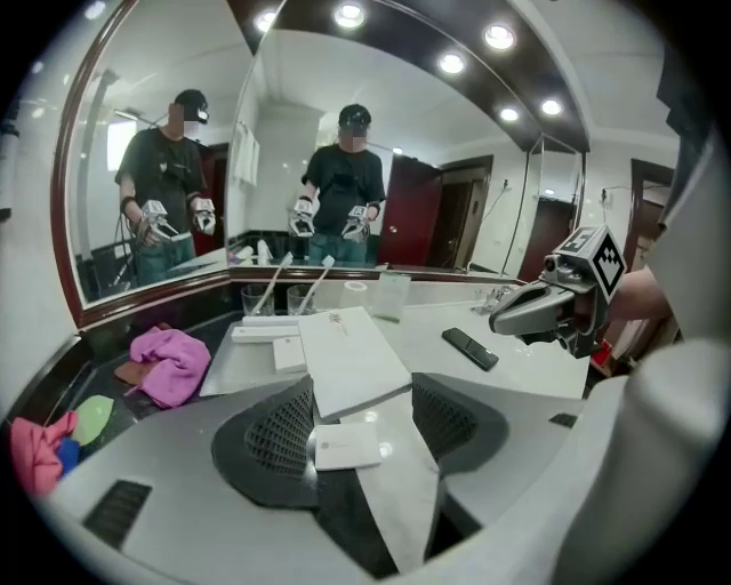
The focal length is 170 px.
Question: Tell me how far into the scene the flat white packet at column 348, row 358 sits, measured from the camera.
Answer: From the lens, the flat white packet at column 348, row 358 is about 4.5 in away.

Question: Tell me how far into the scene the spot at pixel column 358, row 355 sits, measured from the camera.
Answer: From the lens, the spot at pixel column 358, row 355 is about 4.6 in away.

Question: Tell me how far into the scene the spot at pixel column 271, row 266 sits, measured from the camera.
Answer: From the lens, the spot at pixel column 271, row 266 is about 16.3 in away.

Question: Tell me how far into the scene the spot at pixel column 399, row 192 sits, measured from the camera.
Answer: From the lens, the spot at pixel column 399, row 192 is about 70.6 in away.

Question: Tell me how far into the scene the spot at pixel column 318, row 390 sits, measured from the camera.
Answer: From the lens, the spot at pixel column 318, row 390 is about 4.0 in away.

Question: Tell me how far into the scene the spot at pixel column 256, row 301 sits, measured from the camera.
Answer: From the lens, the spot at pixel column 256, row 301 is about 14.8 in away.

